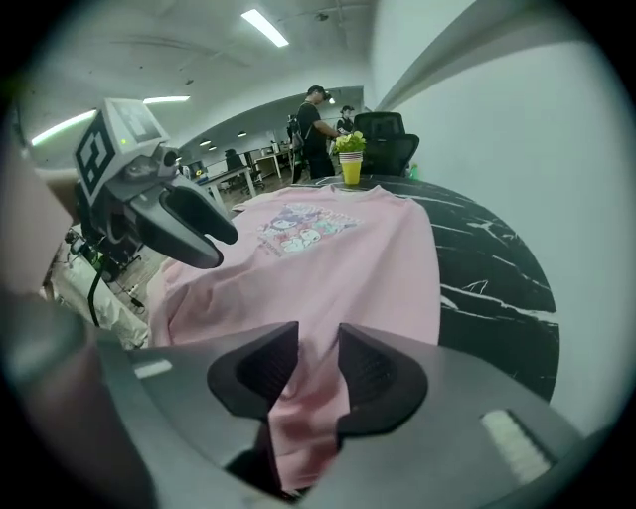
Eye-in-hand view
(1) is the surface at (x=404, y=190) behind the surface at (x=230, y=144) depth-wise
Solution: no
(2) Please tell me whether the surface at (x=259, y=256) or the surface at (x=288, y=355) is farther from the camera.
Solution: surface at (x=259, y=256)
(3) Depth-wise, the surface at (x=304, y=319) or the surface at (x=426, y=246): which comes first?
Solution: surface at (x=304, y=319)
